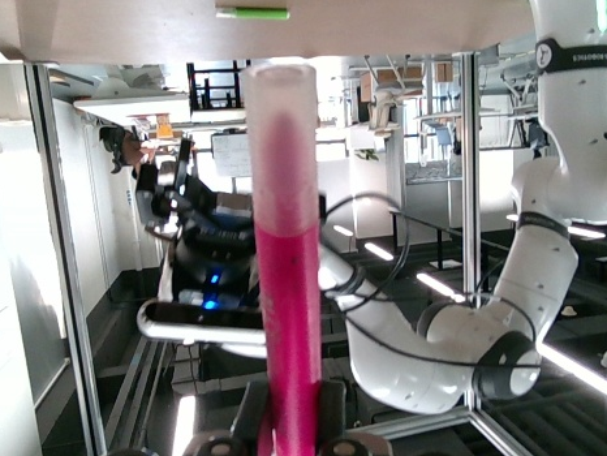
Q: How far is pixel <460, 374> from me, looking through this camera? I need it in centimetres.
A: About 62.4 centimetres.
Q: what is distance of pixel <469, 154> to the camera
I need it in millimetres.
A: About 1533 millimetres.
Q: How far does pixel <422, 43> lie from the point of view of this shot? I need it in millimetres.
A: About 1290 millimetres.
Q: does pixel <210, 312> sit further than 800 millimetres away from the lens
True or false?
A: False.
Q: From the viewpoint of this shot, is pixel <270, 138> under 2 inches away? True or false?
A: False.
